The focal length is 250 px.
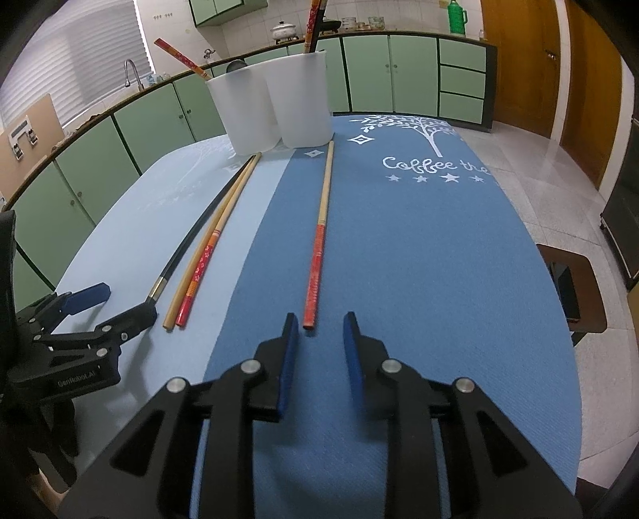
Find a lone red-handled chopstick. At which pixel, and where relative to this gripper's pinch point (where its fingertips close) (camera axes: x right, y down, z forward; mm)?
(317,255), offset (-3, -40, 30)

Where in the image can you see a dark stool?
[592, 291]

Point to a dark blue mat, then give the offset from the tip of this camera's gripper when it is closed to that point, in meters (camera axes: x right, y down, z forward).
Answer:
[419,259], offset (0.063, -0.037, 0.019)

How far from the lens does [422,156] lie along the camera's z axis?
0.236 m

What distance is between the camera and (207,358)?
126 millimetres

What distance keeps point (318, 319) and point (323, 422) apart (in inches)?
2.23

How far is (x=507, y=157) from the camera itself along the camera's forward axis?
117.1cm

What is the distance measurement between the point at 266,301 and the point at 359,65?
2.041 meters

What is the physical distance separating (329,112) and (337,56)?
1840 mm

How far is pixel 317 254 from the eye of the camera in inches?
6.30

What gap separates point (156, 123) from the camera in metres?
1.111

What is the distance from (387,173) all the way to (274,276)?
147mm

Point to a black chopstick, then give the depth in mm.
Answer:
(191,235), 206 mm

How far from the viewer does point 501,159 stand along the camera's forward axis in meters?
1.162

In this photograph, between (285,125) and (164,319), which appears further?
(285,125)

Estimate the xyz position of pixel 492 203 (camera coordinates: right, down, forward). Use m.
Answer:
(0.151, -0.050, 0.172)

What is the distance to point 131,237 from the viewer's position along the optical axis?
233 mm

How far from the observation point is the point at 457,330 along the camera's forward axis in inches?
4.48

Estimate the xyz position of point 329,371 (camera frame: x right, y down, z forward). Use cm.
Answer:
(0.5, 5.5, 11.3)

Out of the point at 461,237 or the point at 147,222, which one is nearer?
the point at 461,237
